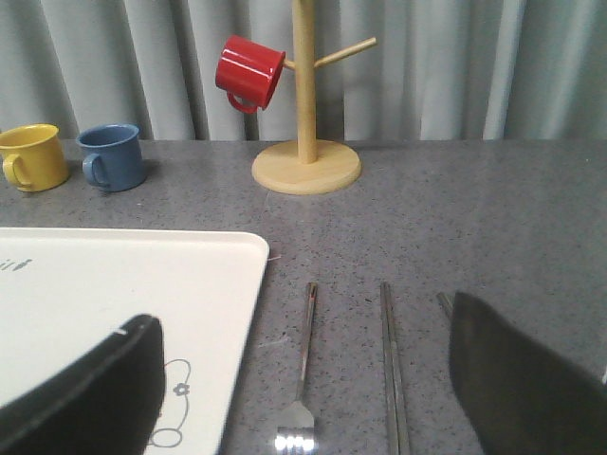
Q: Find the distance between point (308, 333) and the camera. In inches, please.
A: It's roughly 15.1 inches from the lens.
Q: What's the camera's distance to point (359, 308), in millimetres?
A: 409 millimetres or so.
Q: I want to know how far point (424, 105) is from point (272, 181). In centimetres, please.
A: roughly 26.8 centimetres
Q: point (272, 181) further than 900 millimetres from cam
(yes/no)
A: No
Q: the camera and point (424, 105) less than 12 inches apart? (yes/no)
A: No
